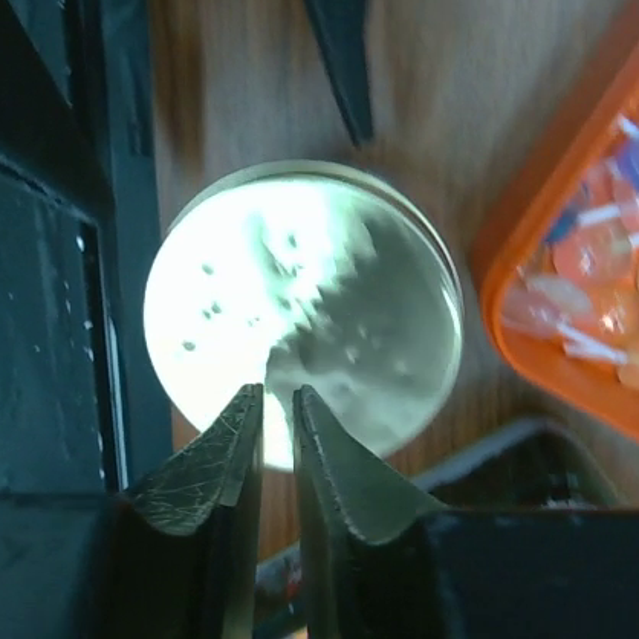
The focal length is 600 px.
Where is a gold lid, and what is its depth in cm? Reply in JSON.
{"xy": [300, 308], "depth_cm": 15.7}
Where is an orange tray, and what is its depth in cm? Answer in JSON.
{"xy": [635, 277], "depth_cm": 19.2}
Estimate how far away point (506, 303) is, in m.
0.196
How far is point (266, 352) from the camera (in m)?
0.164
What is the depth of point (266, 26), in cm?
20.0
